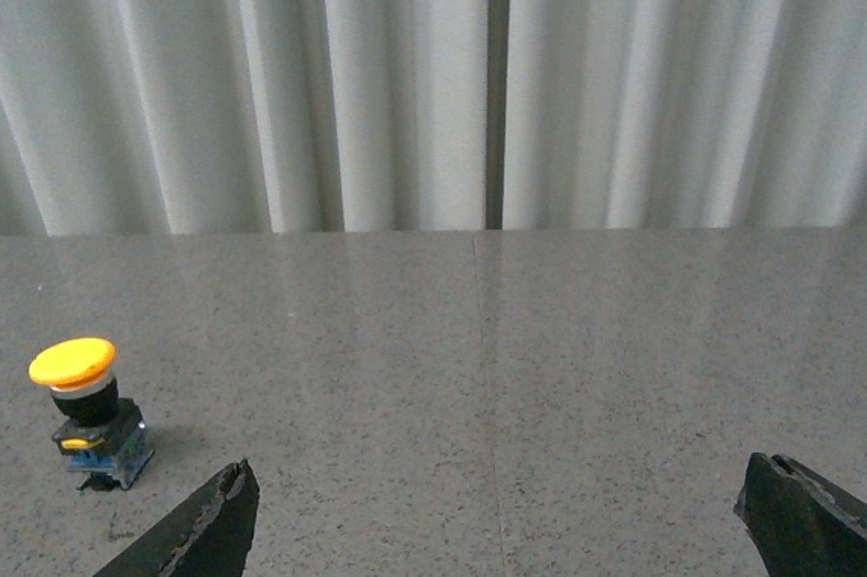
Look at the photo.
Does the TCP fall short of the yellow cap at [70, 365] after 0.07 metres along its heading?
yes
Looking at the image, how far left or right of the fingertips is the yellow cap at [70, 365]?
0.184 metres left
